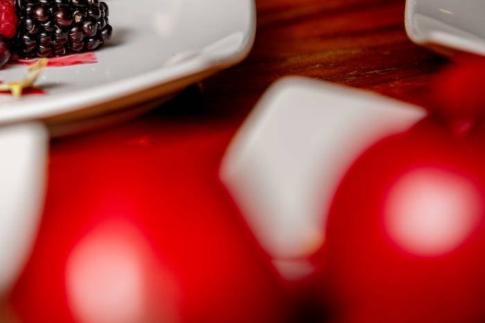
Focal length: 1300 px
does the blackberry at (59, 21) exceed 100 cm in distance from the camera
Write 1 for yes and 0 for no.
Answer:
0
Where along the depth axis is the white square plate at (303, 158), counting from the camera? [centimeters]
Answer:
33.4 cm
is the spot at (30, 192) closer than 49 cm to the camera
Write 1 for yes and 0 for no.
Answer:
1
Determine whether the spot at (248, 95) is positioned at a distance of less than 20 cm from the camera. Write 1 for yes and 0 for no.
Answer:
0
